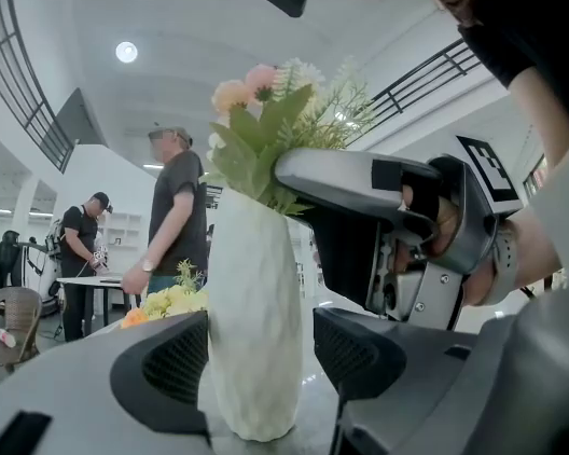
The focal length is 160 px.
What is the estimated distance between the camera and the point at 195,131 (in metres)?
4.939

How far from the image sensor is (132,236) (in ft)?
7.578

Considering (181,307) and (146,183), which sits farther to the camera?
(146,183)

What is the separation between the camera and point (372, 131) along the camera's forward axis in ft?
8.425

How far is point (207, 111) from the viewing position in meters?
4.351

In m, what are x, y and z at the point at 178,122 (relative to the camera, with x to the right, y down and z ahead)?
(-3.568, -3.752, 4.398)

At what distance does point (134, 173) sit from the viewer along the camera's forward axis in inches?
99.04

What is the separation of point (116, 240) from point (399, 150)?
5120 millimetres

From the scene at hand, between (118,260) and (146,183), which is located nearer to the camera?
(118,260)

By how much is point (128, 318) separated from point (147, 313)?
0.029 m

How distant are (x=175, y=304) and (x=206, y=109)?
20.184ft

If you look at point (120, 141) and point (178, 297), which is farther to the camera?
point (120, 141)

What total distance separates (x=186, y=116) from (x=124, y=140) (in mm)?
2892

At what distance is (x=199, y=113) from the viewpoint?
14.269 ft

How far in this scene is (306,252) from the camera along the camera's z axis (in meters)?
3.692

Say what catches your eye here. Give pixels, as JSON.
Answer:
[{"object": "vase", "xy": [252, 325]}]

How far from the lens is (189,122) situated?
4.530 meters

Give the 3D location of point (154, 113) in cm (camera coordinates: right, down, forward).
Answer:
(-413.7, -387.7, 374.3)
